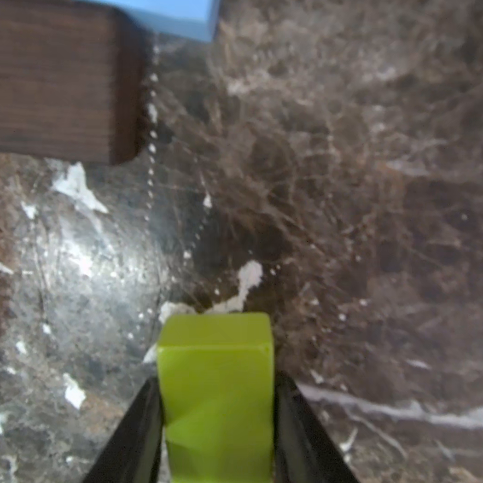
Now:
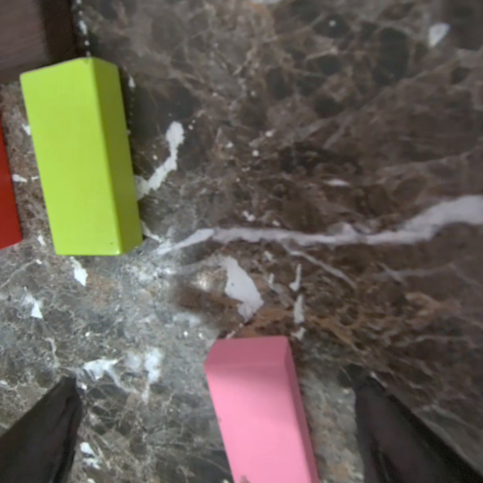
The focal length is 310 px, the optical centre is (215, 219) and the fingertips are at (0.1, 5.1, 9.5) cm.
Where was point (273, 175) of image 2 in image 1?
[354, 343]
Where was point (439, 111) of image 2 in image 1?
out of view
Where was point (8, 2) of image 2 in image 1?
[60, 69]
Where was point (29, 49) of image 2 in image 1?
[85, 146]
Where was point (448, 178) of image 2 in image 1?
out of view
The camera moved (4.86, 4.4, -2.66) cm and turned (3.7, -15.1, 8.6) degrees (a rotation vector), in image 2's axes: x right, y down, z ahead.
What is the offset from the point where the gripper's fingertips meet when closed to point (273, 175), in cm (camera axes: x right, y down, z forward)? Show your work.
Same point in image 1: (354, 343)
Lens distortion: small
With the camera's turn undone = (354, 343) rotated by (-3.7, 15.1, -8.6) degrees = (499, 359)
Disparity in x = 499 − 273 = 226 px
Pixels from centre = 499 − 215 = 284 px
Depth = (focal length × move right − pixels from centre × move ahead) / disparity = (310 × 4.86 − 284 × (-2.66)) / 226 = (1506.6 − (-755.44)) / 226 = 2262.04 / 226 = 10.0 cm
Right of the camera = (x − centre x) × depth / focal length = (273 − 215) × 10.0 / 310 = 1.9 cm
Down from the camera = (y − centre y) × depth / focal length = (175 − 219) × 10.0 / 310 = -1.4 cm
From the fingertips = (right, down, depth) − fingertips = (1.9, -1.4, 10.0) − (0.1, 5.1, 9.5) = (1.8, -6.5, 0.5) cm
Is that point where the fingertips would close? no
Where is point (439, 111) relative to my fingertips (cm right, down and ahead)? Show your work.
Same point in image 1: out of view, so can't triangulate
Depth ≈ 8.4 cm
Right of the camera ≈ 6.1 cm
Down from the camera ≈ -2.7 cm
From the fingertips = (right, down, depth) − fingertips = (6.1, -2.7, 8.4) − (0.1, 5.1, 9.5) = (6.0, -7.8, -1.1) cm
Is that point where the fingertips would close? no
